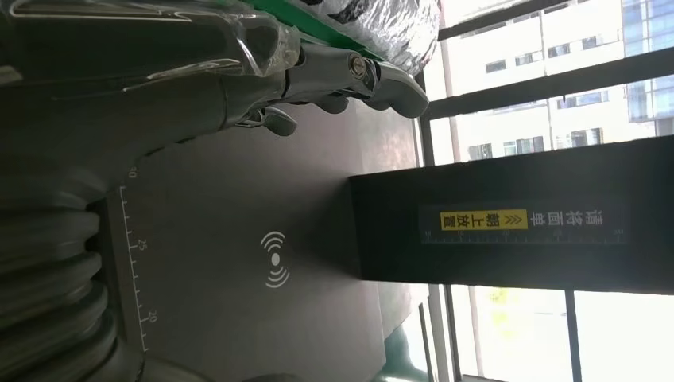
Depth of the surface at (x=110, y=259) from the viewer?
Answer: 223 mm.
